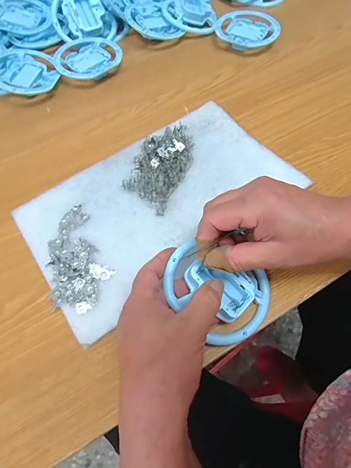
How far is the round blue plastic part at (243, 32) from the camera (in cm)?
51.5
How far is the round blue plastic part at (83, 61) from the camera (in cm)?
48.5
